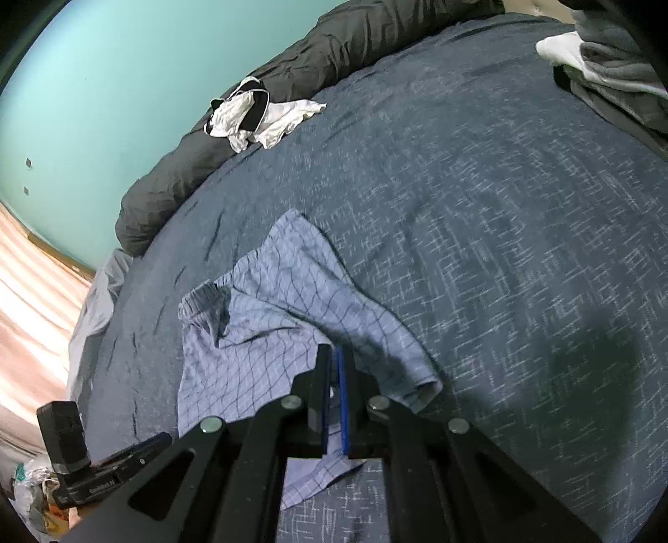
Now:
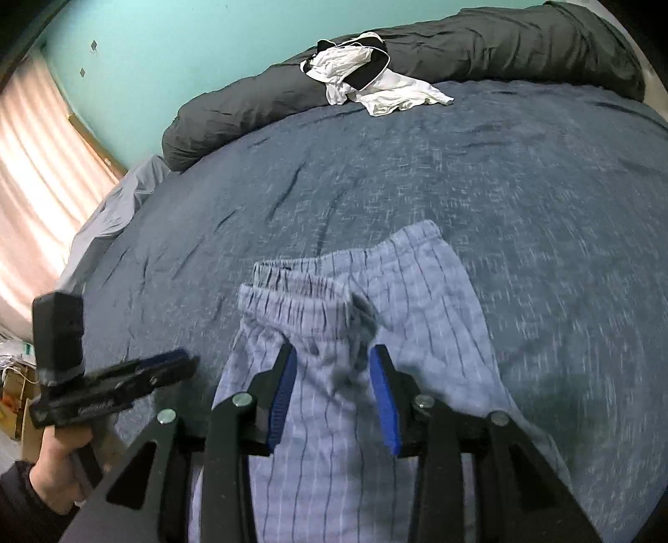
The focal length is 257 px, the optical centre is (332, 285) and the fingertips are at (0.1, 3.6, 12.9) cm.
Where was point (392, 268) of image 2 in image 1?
[272, 252]
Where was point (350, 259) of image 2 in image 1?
[247, 260]
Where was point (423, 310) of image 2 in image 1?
[290, 268]
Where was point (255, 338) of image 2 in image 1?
[188, 337]
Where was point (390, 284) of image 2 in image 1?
[270, 262]
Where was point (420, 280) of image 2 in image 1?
[288, 250]
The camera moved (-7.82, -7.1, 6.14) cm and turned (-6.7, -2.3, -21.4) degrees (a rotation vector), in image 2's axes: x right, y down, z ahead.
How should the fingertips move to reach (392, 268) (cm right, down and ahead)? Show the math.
Same point in image 1: (272, 252)
Lens distortion: small
Corrected for the turn = (272, 252) rotated by (6.7, 2.3, 21.4) degrees = (303, 204)
Shift in x = 303 - 392 = -89 px
Pixels from centre = 303 - 332 = -29 px
Depth = (focal length * move right - pixels from centre * move ahead) / shift = (257 * (-7.82) - (-29) * 6.14) / (-89) = (-2009.74 - (-178.06)) / (-89) = -1831.68 / (-89) = 20.6 cm
Right of the camera = (x - centre x) * depth / focal length = (392 - 332) * 20.6 / 257 = 4.8 cm
Down from the camera = (y - centre y) * depth / focal length = (268 - 285) * 20.6 / 257 = -1.4 cm
Offset = (right, down, depth) - fingertips = (4.8, -1.4, 20.6) - (0.1, 3.6, 12.9) = (4.7, -5.0, 7.7) cm
Between the fingers? no
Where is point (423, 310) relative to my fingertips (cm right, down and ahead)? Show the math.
Same point in image 1: (290, 268)
Lens distortion: small
Corrected for the turn = (290, 268) rotated by (6.7, 2.3, 21.4) degrees = (314, 226)
Shift in x = 314 - 423 = -109 px
Pixels from centre = 314 - 332 = -18 px
Depth = (focal length * move right - pixels from centre * move ahead) / shift = (257 * (-7.82) - (-18) * 6.14) / (-109) = (-2009.74 - (-110.52)) / (-109) = -1899.22 / (-109) = 17.4 cm
Right of the camera ~ 6.4 cm
Down from the camera ~ 1.7 cm
Offset = (right, down, depth) - fingertips = (6.4, 1.7, 17.4) - (0.1, 3.6, 12.9) = (6.3, -1.9, 4.5) cm
Between the fingers? no
